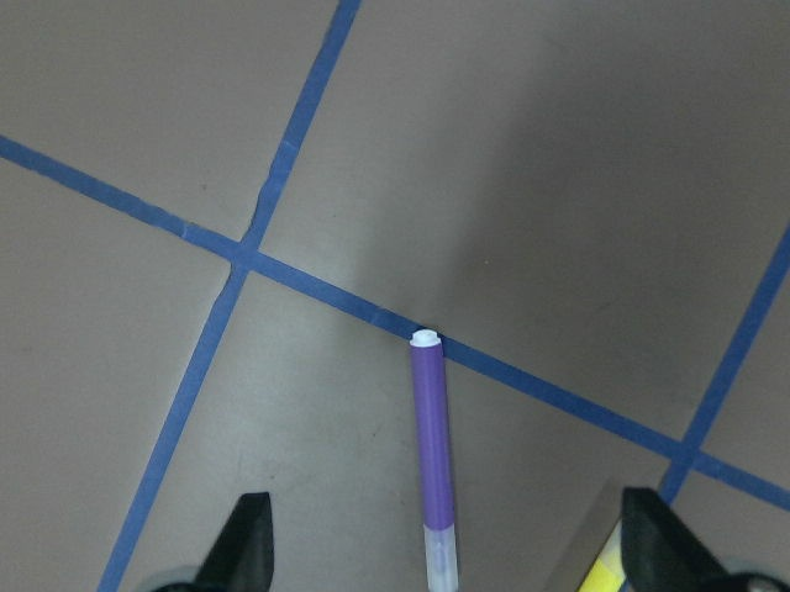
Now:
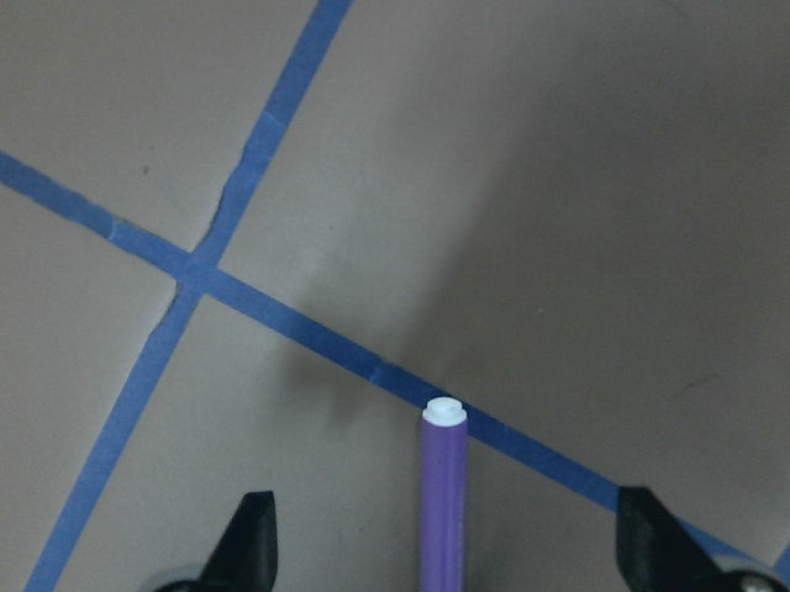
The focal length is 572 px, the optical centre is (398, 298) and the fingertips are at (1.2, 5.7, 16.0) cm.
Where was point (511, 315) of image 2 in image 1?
[466, 267]
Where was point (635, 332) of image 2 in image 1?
[556, 273]
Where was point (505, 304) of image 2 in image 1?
[462, 260]
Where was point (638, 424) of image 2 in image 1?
[566, 340]
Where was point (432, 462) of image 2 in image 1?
[419, 376]
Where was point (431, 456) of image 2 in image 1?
[418, 372]
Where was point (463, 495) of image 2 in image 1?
[444, 400]
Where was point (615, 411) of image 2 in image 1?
[548, 331]
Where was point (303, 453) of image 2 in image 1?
[328, 380]
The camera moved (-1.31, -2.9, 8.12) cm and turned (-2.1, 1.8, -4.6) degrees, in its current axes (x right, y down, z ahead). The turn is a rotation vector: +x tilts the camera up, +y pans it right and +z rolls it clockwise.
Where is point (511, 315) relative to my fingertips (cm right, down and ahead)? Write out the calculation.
Match in image 1: (466, 267)
Lens distortion: small
With the camera's turn undone = (466, 267) rotated by (2.1, -1.8, 4.6) degrees = (451, 251)
Parallax in y = 251 - 315 = -64 px
Pixels from centre = 251 - 298 = -47 px
Depth = (focal length * move down - pixels from centre * move ahead) / parallax = (572 * (-2.9) - (-47) * 8.12) / (-64) = (-1658.8 - (-381.64)) / (-64) = -1277.16 / (-64) = 20.0 cm
Right of the camera = (x - centre x) * depth / focal length = (511 - 398) * 20.0 / 572 = 4.0 cm
Down from the camera = (y - centre y) * depth / focal length = (315 - 298) * 20.0 / 572 = 0.6 cm
Offset = (right, down, depth) - fingertips = (4.0, 0.6, 20.0) - (1.2, 5.7, 16.0) = (2.8, -5.1, 4.0) cm
Would the fingertips close on that exact spot? no
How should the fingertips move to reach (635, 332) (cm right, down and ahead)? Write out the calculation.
Match in image 1: (556, 273)
Lens distortion: small
With the camera's turn undone = (556, 273) rotated by (2.1, -1.8, 4.6) degrees = (539, 264)
Parallax in x = 539 - 635 = -96 px
Pixels from centre = 539 - 398 = 141 px
Depth = (focal length * move right - pixels from centre * move ahead) / parallax = (572 * (-1.31) - 141 * 8.12) / (-96) = (-749.32 - 1144.92) / (-96) = -1894.24 / (-96) = 19.7 cm
Right of the camera = (x - centre x) * depth / focal length = (635 - 398) * 19.7 / 572 = 8.2 cm
Down from the camera = (y - centre y) * depth / focal length = (332 - 298) * 19.7 / 572 = 1.2 cm
Offset = (right, down, depth) - fingertips = (8.2, 1.2, 19.7) - (1.2, 5.7, 16.0) = (7.0, -4.5, 3.7) cm
Would the fingertips close on that exact spot? no
